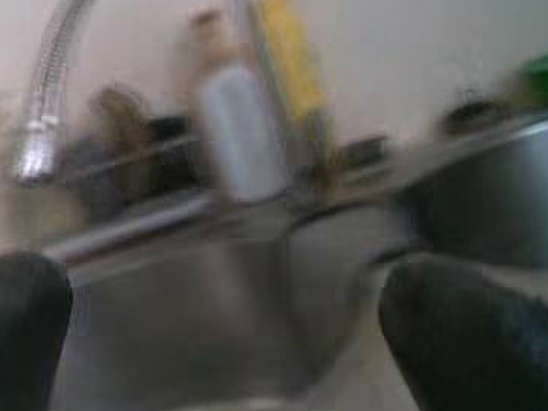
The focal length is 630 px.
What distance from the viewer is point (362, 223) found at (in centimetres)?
46.8

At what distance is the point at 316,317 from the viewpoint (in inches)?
18.48

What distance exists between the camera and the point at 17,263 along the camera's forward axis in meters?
0.09

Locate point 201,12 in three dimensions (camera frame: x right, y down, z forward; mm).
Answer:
(-73, -192, 617)

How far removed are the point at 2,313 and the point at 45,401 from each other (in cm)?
2.5

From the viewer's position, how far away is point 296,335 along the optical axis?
511 millimetres

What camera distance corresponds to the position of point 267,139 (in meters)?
0.60

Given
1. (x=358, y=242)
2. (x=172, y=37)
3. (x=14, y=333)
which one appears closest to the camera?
(x=14, y=333)

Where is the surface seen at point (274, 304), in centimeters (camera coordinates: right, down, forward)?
(0.0, 8.3, 52.2)

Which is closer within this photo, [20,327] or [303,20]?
[20,327]

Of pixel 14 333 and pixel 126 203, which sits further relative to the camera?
pixel 126 203

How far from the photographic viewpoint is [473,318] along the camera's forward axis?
0.274 ft

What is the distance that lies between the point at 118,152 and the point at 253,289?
185mm

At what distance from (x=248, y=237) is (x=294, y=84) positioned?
0.560 feet

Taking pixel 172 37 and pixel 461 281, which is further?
pixel 172 37

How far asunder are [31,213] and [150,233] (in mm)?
121

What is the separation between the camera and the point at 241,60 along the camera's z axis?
0.60m

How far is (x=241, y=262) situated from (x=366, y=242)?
15.0cm

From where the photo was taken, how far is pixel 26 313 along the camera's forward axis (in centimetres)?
7.7

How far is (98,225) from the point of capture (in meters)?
0.59

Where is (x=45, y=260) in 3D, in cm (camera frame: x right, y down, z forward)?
(-3.5, 0.9, 9.3)

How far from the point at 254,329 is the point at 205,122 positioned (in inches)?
8.13

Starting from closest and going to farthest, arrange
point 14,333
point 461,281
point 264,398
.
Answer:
point 14,333
point 461,281
point 264,398
